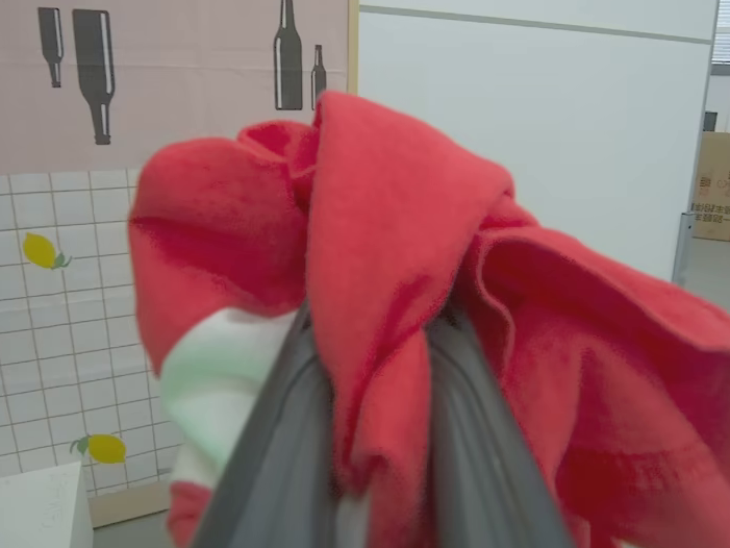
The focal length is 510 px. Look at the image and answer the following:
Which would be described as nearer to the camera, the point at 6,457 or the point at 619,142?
the point at 6,457

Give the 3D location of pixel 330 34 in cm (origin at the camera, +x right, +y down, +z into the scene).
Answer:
(-5.4, -37.5, 75.6)

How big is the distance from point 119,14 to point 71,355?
495mm

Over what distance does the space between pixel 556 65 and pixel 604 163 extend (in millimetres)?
316

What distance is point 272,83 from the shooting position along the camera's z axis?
74.4 cm

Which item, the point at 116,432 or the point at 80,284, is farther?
the point at 116,432

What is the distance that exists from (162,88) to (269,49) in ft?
0.54

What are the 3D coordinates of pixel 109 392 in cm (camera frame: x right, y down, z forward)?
(-39.8, 18.2, 80.1)

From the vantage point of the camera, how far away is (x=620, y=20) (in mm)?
1214

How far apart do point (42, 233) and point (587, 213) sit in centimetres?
124.9

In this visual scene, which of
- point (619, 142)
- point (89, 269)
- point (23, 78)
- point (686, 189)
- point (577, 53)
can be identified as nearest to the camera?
point (23, 78)

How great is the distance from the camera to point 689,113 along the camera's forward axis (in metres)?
1.42

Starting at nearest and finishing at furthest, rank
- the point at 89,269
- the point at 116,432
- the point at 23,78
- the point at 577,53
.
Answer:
the point at 23,78
the point at 89,269
the point at 116,432
the point at 577,53

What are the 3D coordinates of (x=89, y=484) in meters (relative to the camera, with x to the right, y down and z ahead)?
(-0.446, 0.339, 0.840)

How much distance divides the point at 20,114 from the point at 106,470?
0.57m

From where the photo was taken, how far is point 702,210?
99.15 inches

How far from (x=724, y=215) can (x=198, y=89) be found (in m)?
2.68

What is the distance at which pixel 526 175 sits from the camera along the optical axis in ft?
3.89

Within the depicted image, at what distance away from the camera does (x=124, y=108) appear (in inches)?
26.54

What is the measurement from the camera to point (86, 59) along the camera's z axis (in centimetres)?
63.5

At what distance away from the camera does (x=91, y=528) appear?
0.83 metres

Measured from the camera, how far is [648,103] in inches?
52.70

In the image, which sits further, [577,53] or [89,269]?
[577,53]
